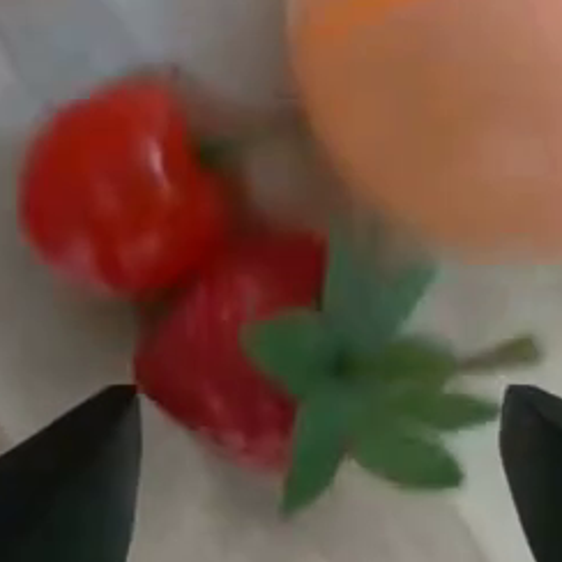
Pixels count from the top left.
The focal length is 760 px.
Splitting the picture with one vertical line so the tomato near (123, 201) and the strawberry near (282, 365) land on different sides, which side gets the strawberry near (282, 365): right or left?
right
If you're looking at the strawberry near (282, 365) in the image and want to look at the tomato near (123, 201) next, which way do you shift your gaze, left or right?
left
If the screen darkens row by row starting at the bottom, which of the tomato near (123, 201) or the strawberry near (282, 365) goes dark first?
the strawberry
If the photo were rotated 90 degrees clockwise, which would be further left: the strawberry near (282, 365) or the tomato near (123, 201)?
the strawberry
